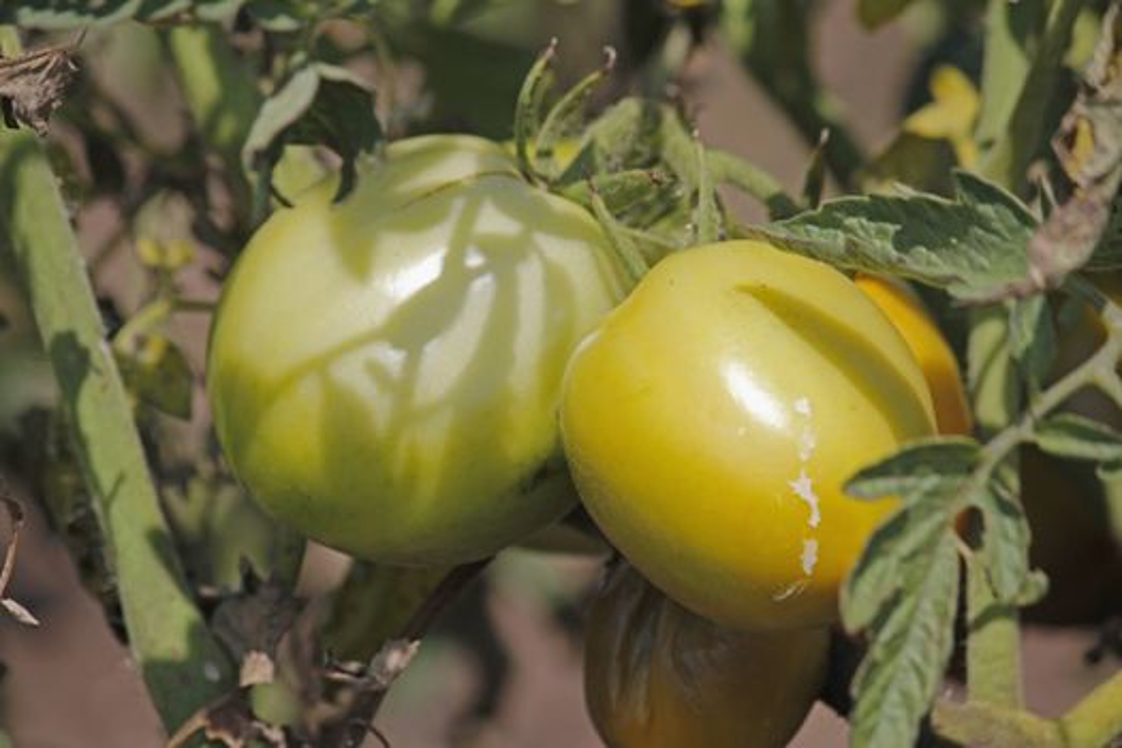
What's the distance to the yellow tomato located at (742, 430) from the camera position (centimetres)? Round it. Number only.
54
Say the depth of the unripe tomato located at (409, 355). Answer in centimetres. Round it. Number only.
57
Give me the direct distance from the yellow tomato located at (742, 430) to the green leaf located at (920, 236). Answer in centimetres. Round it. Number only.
4
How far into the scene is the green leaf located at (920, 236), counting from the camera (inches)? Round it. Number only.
21
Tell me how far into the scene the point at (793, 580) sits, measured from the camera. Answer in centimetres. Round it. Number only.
55
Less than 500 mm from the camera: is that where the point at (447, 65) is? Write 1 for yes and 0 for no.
0
